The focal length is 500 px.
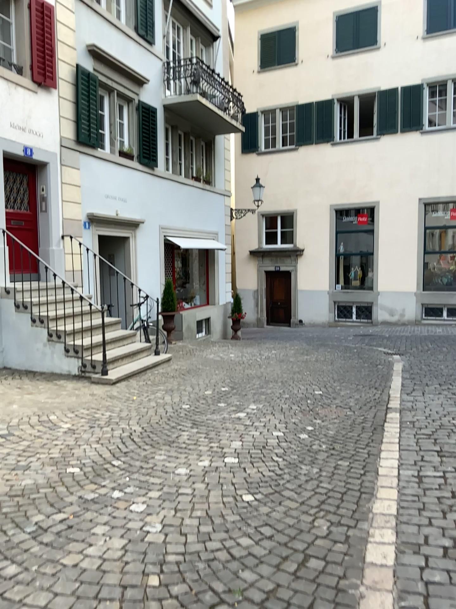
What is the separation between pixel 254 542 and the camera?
8.95 feet

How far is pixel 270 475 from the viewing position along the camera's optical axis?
368 centimetres

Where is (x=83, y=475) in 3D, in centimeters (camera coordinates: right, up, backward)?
(-105, -125, -364)

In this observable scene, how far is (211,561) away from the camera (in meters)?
2.53

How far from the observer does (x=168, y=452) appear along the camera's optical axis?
415 centimetres

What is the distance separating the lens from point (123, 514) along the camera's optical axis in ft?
9.94

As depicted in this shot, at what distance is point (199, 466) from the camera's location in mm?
3844

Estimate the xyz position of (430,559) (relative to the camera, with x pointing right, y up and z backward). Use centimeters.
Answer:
(101, -129, -254)

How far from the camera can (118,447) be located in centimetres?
427

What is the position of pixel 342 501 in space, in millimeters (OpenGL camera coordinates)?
(728, -1282, -3248)

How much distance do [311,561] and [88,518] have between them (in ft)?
4.31

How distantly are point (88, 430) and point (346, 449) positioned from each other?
2.36 m

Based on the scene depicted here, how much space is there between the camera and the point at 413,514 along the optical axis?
9.96ft

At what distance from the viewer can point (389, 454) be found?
4.14 meters
